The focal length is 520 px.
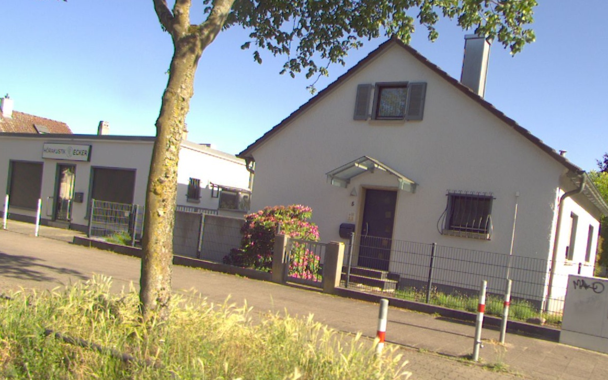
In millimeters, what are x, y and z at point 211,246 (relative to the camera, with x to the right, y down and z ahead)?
(-2368, 1445, 13645)

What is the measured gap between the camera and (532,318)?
9497 millimetres

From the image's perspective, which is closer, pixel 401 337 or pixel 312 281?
pixel 401 337

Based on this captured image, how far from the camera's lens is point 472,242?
11.5 m

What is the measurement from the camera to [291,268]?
38.5 feet

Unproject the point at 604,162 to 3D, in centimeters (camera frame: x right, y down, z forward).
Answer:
(2564, -231, 4215)

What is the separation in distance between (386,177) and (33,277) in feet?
25.9

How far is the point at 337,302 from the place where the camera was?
9512 millimetres

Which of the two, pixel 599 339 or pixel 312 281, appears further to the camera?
pixel 312 281

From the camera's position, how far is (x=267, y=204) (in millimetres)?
15224

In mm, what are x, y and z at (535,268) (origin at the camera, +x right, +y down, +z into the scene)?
(5017, 1615, 10656)

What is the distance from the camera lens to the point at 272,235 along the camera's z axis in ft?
38.0

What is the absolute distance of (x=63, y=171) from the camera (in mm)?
21648

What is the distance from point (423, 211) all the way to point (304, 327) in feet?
20.1

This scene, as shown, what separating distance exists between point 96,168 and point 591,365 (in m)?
18.1

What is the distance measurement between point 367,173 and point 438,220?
2.28 m

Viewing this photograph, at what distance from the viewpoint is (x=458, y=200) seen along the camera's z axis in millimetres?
12081

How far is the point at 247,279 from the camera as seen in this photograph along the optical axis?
11350mm

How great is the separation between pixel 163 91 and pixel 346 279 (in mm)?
6311

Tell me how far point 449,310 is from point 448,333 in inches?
52.2

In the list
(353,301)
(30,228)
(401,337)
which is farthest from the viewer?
(30,228)

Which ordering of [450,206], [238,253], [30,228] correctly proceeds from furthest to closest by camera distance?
[30,228]
[238,253]
[450,206]

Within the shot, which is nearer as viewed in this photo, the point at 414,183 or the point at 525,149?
the point at 525,149
